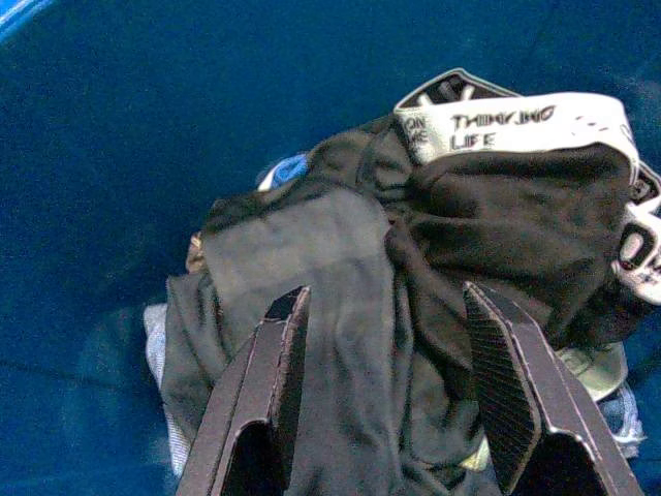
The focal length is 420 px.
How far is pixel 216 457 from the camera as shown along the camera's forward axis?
6.4 centimetres

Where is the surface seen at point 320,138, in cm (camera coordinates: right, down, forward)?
(-0.7, -6.8, 26.5)

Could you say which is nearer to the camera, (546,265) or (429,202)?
(546,265)

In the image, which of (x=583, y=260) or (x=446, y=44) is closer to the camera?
(x=583, y=260)

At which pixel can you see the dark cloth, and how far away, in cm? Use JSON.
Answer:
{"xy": [341, 311], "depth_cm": 19.5}

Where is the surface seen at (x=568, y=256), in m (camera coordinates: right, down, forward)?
(0.100, 0.004, 0.176)

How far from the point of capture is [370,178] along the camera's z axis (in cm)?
24.7

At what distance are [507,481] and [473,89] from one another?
0.203 metres

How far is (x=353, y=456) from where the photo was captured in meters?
0.164

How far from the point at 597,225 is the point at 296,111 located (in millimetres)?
161

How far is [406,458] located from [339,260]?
9.7cm

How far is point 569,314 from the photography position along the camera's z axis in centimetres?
18.2

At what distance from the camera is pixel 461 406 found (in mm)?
203

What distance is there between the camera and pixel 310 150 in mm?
270

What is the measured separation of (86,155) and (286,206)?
98 millimetres

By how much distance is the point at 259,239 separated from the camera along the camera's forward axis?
0.217 m

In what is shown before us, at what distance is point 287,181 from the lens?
10.20 inches

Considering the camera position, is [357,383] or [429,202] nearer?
[357,383]
